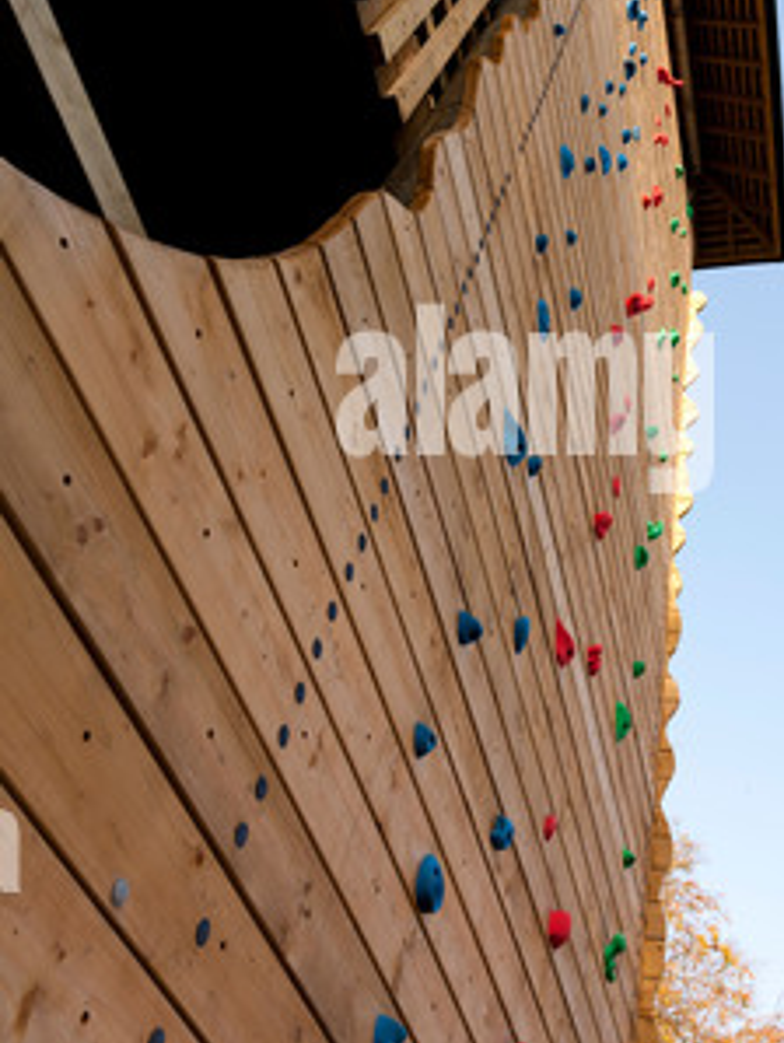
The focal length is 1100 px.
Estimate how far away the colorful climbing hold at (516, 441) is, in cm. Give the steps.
Edges: (514, 418), (514, 468)
Real size ≈ 15.7 cm
Size in the image = 468 − 418 = 50 px
Distance = focal length × real size / size in the image = 1100 × 15.7 / 50 = 345.4 cm
